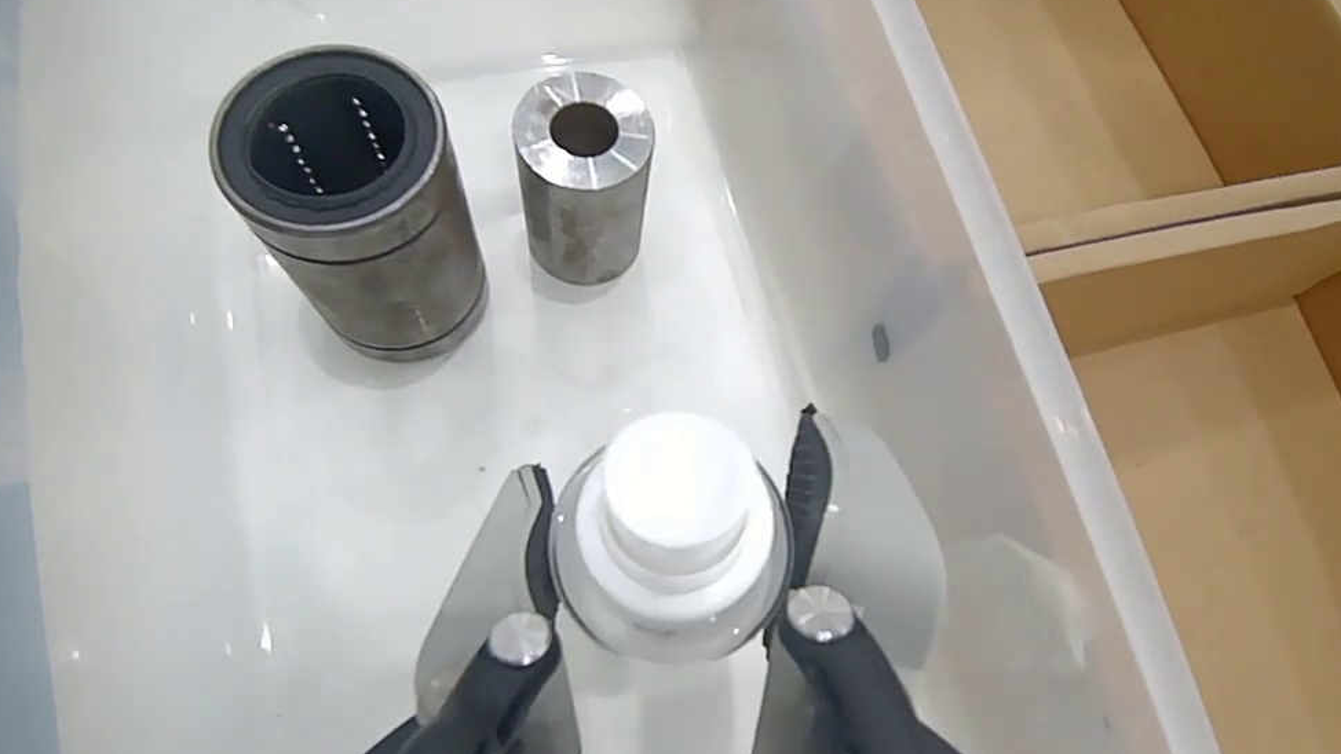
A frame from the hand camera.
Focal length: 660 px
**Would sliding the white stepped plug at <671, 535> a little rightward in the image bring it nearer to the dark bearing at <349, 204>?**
no

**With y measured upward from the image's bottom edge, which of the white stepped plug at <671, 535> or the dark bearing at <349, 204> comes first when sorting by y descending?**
the dark bearing

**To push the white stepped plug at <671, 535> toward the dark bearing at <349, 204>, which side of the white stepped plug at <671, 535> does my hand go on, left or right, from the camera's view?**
right

